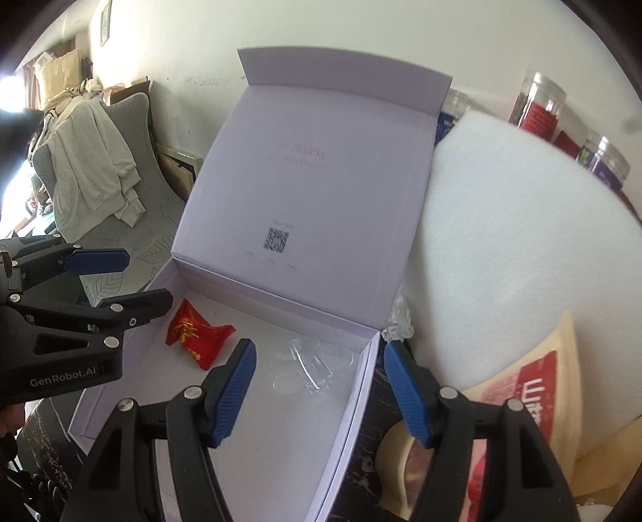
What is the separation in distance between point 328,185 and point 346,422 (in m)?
0.204

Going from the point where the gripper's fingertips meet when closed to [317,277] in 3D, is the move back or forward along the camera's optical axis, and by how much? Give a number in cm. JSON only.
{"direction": "forward", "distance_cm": 7.6}

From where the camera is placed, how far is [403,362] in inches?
3.46

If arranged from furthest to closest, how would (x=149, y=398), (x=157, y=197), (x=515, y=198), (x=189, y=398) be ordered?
(x=157, y=197), (x=149, y=398), (x=515, y=198), (x=189, y=398)

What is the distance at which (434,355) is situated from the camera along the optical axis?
209mm

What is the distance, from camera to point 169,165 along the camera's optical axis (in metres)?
0.754

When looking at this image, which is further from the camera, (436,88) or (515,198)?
(436,88)

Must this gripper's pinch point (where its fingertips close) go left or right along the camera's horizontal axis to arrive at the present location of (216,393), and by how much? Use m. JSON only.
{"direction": "left", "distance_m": 0.035}

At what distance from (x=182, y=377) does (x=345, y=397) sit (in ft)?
0.529

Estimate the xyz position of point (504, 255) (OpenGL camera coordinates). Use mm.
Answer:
(128, 15, -135)

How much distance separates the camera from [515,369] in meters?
0.112

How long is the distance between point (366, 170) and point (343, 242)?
0.229ft

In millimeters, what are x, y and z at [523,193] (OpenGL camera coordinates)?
(140, 58, -118)

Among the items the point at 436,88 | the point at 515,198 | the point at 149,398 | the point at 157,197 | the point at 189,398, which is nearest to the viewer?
the point at 189,398

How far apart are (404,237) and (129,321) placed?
0.204 meters

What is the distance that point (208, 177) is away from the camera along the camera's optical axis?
0.221 meters

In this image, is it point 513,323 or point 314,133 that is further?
point 314,133

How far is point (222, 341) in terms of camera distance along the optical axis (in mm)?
215

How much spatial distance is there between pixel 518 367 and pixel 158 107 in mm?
1144

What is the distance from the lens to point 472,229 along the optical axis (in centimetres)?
15.9

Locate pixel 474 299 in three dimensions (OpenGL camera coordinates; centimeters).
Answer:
(11.7, -1.6, -16.0)

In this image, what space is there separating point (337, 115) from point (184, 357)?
0.289 meters

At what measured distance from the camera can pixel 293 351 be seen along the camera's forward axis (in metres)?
0.237

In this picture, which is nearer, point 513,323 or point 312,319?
point 513,323

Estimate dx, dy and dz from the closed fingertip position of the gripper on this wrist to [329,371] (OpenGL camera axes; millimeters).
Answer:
(9, -54, -99)

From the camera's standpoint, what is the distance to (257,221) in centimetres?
21.2

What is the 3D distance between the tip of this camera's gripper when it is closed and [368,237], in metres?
0.107
